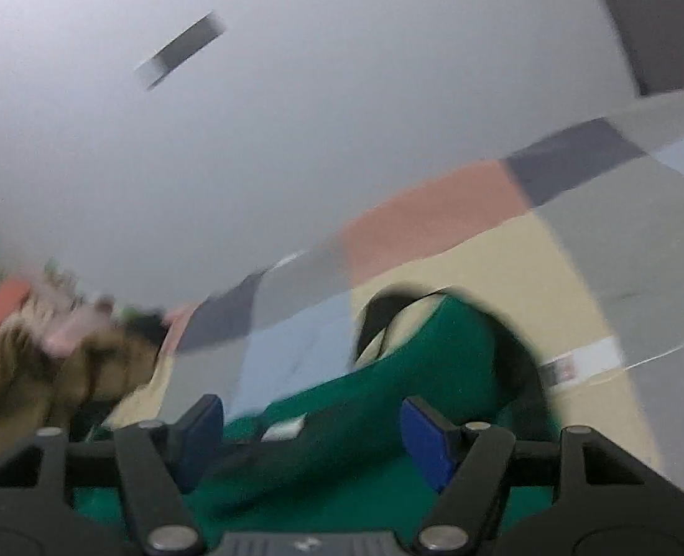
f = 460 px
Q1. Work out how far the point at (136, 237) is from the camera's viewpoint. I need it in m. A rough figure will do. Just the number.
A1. 1.9

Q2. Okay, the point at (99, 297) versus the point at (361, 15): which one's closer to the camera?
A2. point at (361, 15)

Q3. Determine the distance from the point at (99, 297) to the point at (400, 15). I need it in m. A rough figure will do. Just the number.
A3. 1.8

